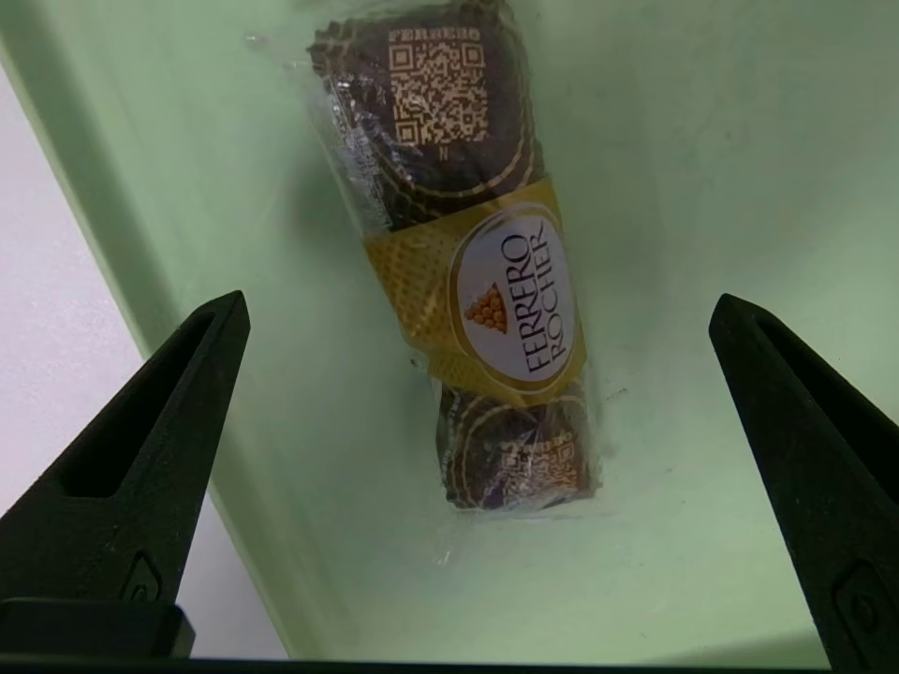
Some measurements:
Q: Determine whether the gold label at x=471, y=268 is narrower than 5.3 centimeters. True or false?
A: true
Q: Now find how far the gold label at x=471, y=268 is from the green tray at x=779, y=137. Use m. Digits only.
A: 0.086
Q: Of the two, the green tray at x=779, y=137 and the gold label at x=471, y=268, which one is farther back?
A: green tray
